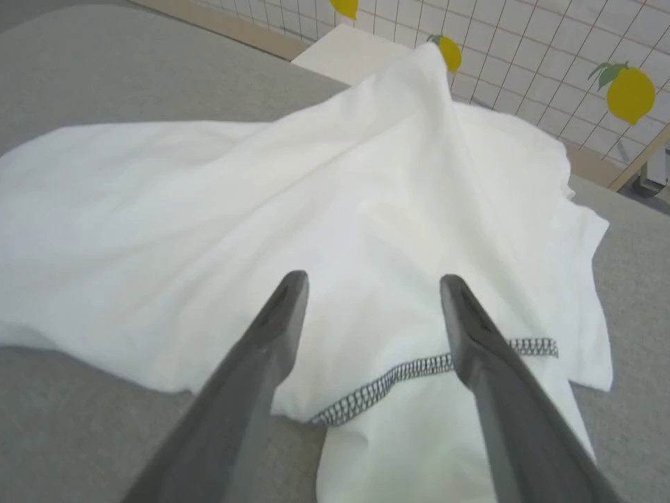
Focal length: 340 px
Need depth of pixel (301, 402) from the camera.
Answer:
~139 millimeters
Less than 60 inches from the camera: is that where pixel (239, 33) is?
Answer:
Yes
